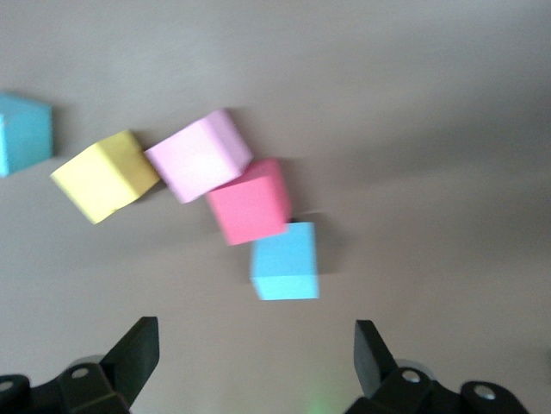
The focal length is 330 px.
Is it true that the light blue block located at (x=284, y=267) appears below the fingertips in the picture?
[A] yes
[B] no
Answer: [B]
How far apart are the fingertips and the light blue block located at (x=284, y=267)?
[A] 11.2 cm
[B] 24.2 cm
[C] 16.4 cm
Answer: [C]
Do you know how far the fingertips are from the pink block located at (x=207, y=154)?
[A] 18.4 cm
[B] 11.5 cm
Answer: [A]
